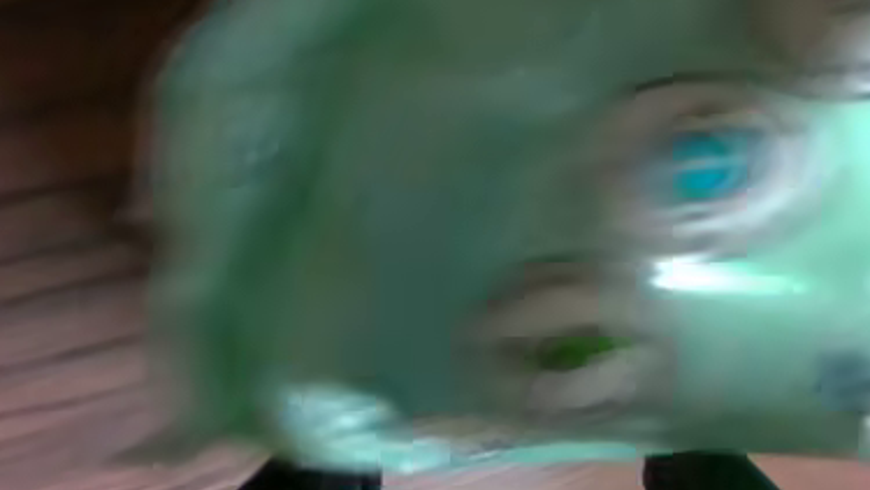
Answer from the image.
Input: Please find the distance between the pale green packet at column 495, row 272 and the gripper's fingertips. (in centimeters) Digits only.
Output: 4.0
